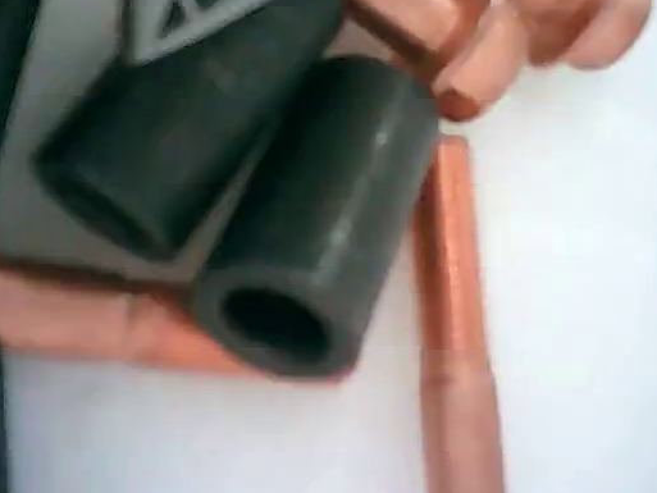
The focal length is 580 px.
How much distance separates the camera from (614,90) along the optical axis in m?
0.14

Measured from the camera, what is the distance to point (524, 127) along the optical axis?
0.14m

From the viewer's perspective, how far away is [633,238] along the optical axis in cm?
13.5

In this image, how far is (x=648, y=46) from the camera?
0.14 m

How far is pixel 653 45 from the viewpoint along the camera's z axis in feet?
0.44

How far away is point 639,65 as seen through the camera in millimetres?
136

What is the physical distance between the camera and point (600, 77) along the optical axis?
0.14 metres

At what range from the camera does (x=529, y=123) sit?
139 millimetres

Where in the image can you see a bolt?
(459, 373)
